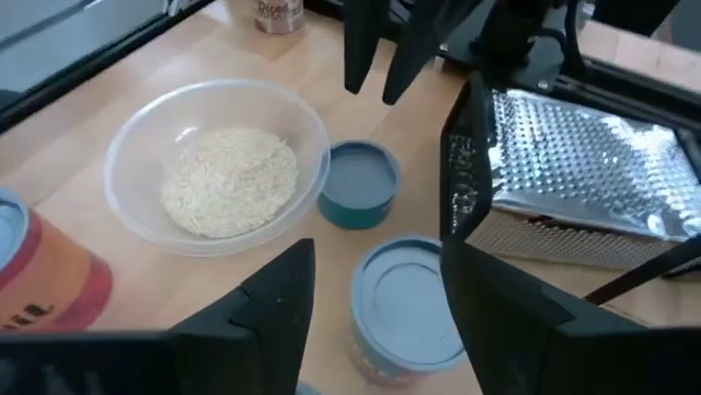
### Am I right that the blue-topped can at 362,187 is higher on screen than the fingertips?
Yes.

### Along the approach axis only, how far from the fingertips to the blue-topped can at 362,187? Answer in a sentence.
The forward distance from the fingertips along the tool axis to the blue-topped can at 362,187 is 15.5 cm.

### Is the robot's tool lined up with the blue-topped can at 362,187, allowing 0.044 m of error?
Yes.

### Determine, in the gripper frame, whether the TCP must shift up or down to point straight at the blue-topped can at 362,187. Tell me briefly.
It's down in the gripper's frame.

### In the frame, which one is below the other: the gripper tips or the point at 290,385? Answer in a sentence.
In the frame, the point at 290,385 is below the gripper tips.

